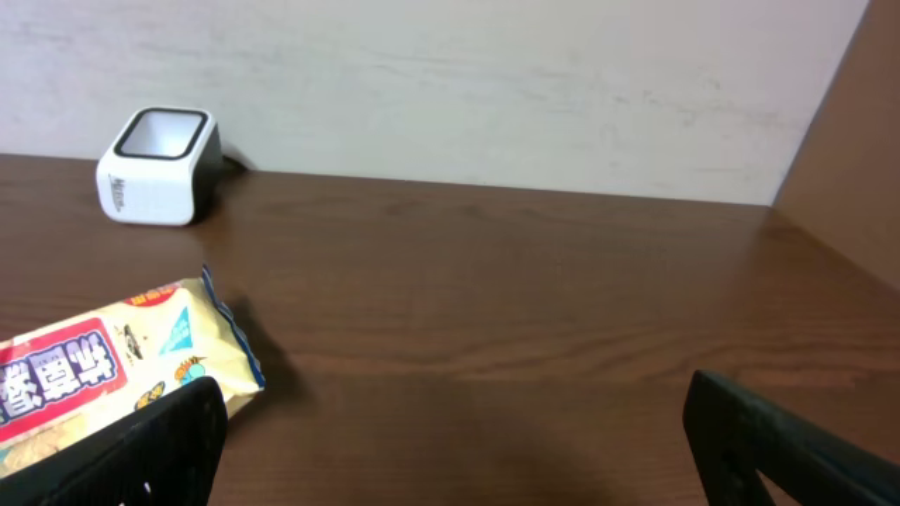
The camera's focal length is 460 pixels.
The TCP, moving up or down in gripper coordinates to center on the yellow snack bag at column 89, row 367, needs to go 3.0 inches down.
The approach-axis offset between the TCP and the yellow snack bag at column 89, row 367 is 4.3 inches.
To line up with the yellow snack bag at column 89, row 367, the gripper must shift left.
